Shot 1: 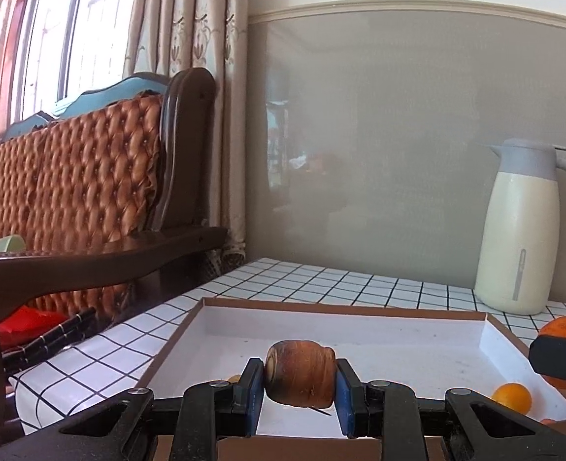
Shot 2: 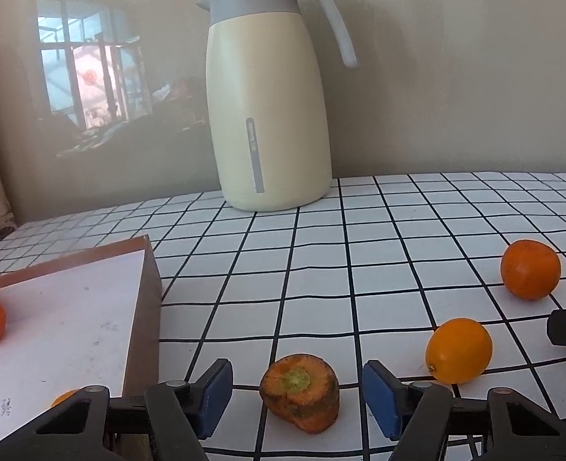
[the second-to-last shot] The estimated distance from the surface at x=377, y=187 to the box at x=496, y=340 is forty-one centimetres.
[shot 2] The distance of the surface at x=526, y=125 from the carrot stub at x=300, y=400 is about fifty-two centimetres.
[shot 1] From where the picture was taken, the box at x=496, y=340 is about thirty-four centimetres away.
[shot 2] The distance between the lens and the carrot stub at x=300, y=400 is fourteen centimetres.
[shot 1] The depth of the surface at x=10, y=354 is forty-five centimetres.
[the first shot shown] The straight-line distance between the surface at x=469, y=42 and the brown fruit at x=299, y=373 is seventy-one centimetres.
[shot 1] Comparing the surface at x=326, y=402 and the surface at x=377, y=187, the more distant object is the surface at x=377, y=187.
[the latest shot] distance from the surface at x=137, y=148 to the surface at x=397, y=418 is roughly fifty-five centimetres
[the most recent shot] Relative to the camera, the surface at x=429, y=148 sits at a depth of forty-nine centimetres.
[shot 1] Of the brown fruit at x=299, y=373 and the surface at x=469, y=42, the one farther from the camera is the surface at x=469, y=42.
